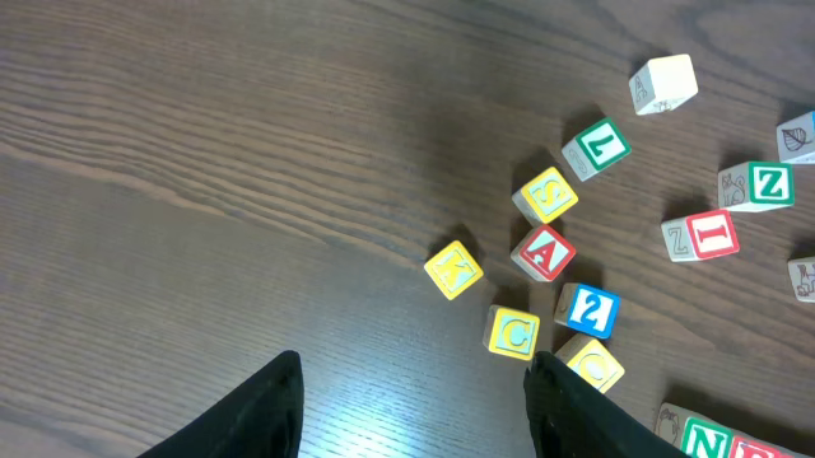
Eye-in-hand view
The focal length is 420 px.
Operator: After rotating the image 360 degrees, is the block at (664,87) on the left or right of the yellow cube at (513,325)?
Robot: Right
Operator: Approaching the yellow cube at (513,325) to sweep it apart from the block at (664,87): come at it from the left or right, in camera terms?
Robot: Right
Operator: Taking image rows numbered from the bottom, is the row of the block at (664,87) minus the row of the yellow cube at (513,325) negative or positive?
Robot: Positive
